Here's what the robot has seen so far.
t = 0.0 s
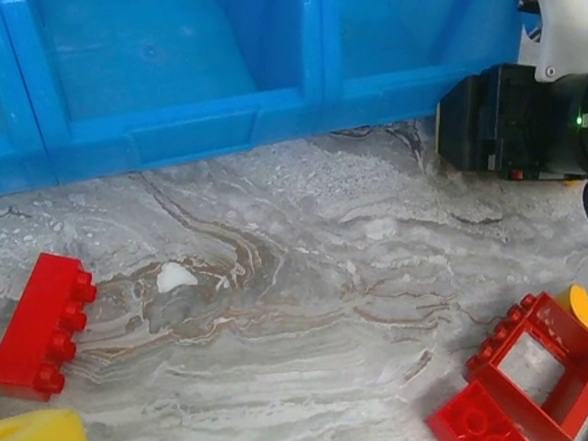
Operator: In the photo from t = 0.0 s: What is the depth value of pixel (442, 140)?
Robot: 0.353 m.
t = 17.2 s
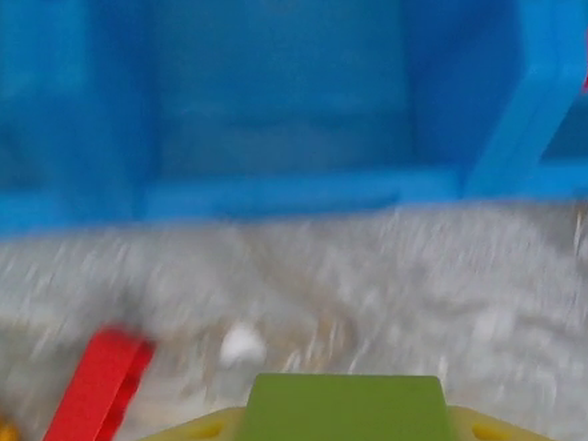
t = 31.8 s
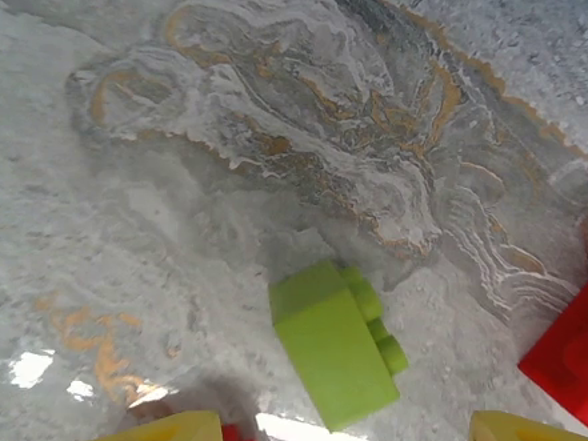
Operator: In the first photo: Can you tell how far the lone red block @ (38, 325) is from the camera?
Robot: 0.244 m.
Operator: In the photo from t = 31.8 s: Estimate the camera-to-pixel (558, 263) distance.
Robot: 0.153 m.
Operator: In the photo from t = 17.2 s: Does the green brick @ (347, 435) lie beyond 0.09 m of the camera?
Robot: No.
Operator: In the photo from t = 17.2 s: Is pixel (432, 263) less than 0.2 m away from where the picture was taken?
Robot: No.
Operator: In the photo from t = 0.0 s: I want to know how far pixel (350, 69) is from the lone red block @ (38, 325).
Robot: 0.283 m.
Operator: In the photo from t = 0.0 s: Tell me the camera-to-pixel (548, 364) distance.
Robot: 0.307 m.
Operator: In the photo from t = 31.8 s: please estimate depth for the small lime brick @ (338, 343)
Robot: 0.117 m.
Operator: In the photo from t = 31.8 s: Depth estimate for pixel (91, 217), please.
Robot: 0.140 m.
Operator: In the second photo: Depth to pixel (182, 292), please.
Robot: 0.256 m.
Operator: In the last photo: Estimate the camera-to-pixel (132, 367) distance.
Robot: 0.147 m.
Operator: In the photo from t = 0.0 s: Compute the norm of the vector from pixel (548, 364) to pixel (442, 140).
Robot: 0.161 m.
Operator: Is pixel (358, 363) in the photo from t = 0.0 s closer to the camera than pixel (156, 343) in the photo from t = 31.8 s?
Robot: No.
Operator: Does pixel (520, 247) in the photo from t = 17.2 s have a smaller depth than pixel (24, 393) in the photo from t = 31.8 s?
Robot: No.
